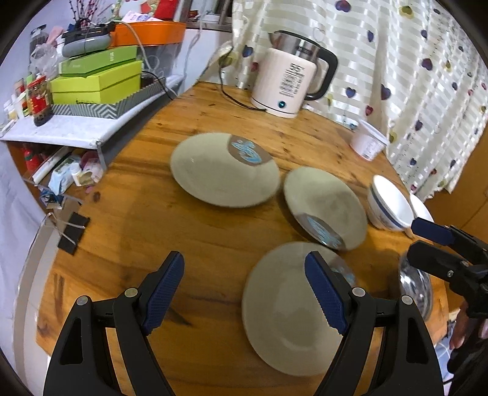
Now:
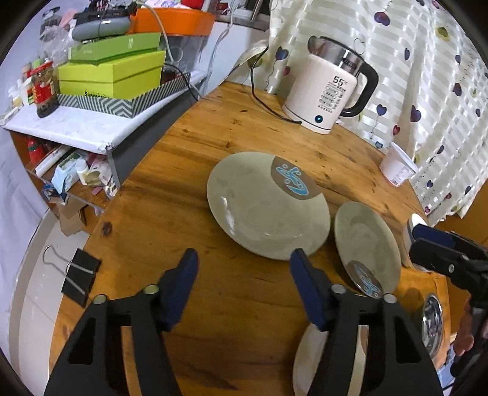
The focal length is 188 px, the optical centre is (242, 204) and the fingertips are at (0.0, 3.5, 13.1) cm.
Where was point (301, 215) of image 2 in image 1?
[252, 177]
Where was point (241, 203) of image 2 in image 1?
[199, 170]
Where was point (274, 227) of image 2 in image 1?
[227, 185]
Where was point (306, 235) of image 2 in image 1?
[256, 190]
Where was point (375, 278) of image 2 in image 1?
[335, 232]
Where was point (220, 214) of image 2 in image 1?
[182, 179]
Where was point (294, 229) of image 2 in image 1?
[245, 187]
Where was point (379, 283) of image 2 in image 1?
[340, 237]
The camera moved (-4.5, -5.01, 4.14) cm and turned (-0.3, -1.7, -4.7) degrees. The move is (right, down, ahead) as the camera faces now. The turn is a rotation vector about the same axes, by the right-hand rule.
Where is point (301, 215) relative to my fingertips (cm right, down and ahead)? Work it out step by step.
In image 1: (252, 177)
Lens distortion: small
Without the rotation = (252, 177) rotated by (0.3, 1.7, 4.7) degrees = (260, 177)
Shift in x = 260 - 301 = -41 px
Pixels from centre = 260 - 242 = 18 px
Depth = (focal length * move right - pixels from centre * move ahead) / shift = (188 * (-4.5) - 18 * 4.14) / (-41) = (-846 - 74.52) / (-41) = -920.52 / (-41) = 22.5 cm
Right of the camera ≈ 7.3 cm
Down from the camera ≈ 1.4 cm
From the fingertips = (right, down, depth) - fingertips = (7.3, 1.4, 22.5) - (0.0, 3.5, 13.1) = (7.3, -2.1, 9.4) cm
Between the fingers? no
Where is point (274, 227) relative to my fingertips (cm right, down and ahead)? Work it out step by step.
In image 1: (227, 185)
Lens distortion: small
Without the rotation = (227, 185) rotated by (0.3, 1.7, 4.7) degrees = (234, 183)
Shift in y = 183 - 227 = -44 px
Pixels from centre = 183 - 204 = -21 px
Depth = (focal length * move down - pixels from centre * move ahead) / shift = (188 * (-5.01) - (-21) * 4.14) / (-44) = (-941.88 - (-86.94)) / (-44) = -854.94 / (-44) = 19.4 cm
Right of the camera = (x - centre x) * depth / focal length = (274 - 242) * 19.4 / 188 = 3.3 cm
Down from the camera = (y - centre y) * depth / focal length = (227 - 204) * 19.4 / 188 = 2.4 cm
From the fingertips = (right, down, depth) - fingertips = (3.3, 2.4, 19.4) - (0.0, 3.5, 13.1) = (3.3, -1.1, 6.3) cm
Between the fingers? no
